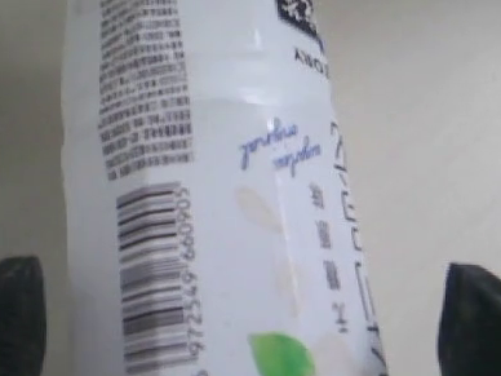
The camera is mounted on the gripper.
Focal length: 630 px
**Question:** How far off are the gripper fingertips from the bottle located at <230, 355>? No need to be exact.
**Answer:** 2 cm

